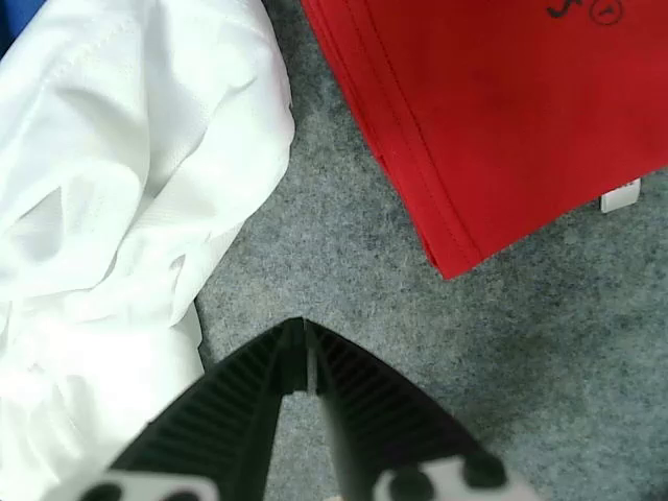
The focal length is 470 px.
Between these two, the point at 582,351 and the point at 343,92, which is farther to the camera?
the point at 582,351

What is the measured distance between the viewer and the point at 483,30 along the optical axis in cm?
17.8

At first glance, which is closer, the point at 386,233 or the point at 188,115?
the point at 188,115

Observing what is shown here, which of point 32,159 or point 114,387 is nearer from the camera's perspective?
point 32,159

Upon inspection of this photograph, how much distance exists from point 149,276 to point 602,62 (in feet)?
0.631

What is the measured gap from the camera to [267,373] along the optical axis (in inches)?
4.23

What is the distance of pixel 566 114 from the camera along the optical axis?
0.189 m

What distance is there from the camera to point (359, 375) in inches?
4.18

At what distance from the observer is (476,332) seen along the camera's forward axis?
0.228 metres

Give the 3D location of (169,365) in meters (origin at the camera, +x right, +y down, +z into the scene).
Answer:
(-0.070, 0.049, 0.204)

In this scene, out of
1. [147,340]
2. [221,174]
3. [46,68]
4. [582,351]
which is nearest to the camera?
[46,68]

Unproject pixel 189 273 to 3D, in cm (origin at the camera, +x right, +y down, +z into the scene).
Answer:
(-5.8, 0.9, 19.1)

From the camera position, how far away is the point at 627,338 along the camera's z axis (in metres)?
0.231

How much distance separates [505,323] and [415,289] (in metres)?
0.047

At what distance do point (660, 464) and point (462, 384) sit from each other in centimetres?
12.6

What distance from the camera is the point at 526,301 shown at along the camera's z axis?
22.3 cm

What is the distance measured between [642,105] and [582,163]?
0.031m

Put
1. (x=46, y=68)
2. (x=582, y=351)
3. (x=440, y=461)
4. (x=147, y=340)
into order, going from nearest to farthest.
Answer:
(x=440, y=461), (x=46, y=68), (x=147, y=340), (x=582, y=351)

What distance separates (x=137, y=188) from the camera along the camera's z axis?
0.507ft

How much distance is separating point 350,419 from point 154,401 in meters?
0.139

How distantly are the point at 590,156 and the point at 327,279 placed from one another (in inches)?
4.82

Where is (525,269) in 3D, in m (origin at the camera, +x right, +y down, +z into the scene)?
(0.089, 0.008, 0.218)

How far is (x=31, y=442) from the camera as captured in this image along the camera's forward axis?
0.190 metres
